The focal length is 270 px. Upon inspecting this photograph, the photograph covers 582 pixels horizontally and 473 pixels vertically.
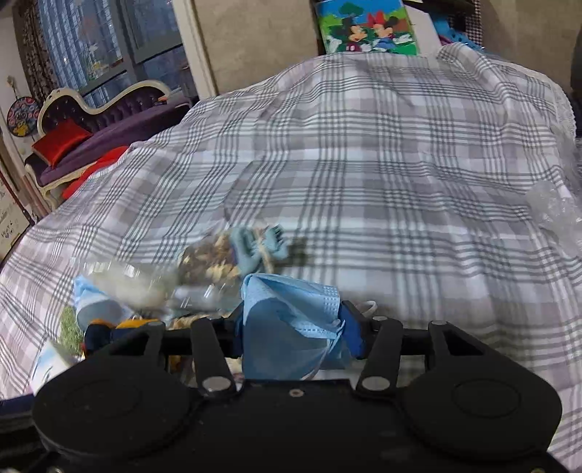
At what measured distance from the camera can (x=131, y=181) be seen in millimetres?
409

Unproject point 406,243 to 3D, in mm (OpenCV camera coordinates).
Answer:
(105, 3, 249)

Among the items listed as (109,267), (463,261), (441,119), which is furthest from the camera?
(441,119)

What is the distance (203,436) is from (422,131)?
0.461 meters

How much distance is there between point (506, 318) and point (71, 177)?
2015 millimetres

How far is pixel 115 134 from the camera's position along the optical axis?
110.4 centimetres

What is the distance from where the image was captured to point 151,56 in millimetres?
1379

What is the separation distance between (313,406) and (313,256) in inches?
8.07

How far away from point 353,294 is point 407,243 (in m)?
0.080

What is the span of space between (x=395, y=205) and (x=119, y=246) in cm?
38.6

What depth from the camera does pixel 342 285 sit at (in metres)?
0.227

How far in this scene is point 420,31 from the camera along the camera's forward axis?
50.1cm

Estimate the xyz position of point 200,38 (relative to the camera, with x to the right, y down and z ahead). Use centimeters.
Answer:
(-28.1, -58.0, 58.5)

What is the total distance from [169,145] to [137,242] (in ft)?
0.807

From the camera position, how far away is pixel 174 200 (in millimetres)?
397

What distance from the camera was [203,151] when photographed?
460 mm

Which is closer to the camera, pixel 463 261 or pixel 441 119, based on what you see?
pixel 463 261

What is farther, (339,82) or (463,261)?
(339,82)

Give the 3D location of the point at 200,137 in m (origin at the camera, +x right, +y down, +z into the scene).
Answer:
(-0.189, -0.199, 0.476)

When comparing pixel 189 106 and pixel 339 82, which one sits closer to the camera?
pixel 339 82

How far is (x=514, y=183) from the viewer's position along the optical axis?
1.089 feet

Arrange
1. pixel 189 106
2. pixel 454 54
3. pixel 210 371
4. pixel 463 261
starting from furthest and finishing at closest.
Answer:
pixel 189 106, pixel 454 54, pixel 463 261, pixel 210 371

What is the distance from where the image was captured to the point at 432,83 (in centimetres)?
39.6
